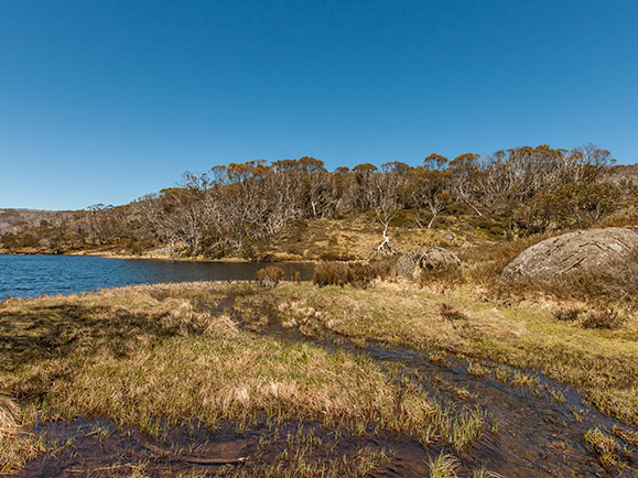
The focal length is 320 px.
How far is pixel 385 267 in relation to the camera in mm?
24289

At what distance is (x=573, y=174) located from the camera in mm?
60970

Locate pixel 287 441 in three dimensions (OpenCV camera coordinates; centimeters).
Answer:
(-48, 310, 490)

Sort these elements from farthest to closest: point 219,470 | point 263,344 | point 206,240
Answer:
point 206,240
point 263,344
point 219,470

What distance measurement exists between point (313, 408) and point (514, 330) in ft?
25.7

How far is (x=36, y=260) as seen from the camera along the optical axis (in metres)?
53.7

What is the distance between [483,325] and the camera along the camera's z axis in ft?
36.0

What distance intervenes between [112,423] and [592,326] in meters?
13.0

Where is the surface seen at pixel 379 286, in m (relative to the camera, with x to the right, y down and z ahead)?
(3.90, 3.08, 20.25)

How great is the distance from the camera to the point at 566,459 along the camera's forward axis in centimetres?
444

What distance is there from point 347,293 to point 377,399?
12.1 m

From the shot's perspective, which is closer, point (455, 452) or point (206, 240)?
point (455, 452)

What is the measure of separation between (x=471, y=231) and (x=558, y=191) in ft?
81.4

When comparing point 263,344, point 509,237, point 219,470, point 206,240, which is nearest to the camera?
point 219,470

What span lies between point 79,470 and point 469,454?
524 cm

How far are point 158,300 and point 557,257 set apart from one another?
20.0m

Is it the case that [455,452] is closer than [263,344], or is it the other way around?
[455,452]

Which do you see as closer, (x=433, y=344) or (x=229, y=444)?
(x=229, y=444)

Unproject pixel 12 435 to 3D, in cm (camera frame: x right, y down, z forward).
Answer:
(-435, 280, 463)

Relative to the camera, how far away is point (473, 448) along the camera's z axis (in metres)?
4.73

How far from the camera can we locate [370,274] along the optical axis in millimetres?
22975

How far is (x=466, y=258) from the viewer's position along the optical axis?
75.4ft

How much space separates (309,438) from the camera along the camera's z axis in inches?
195
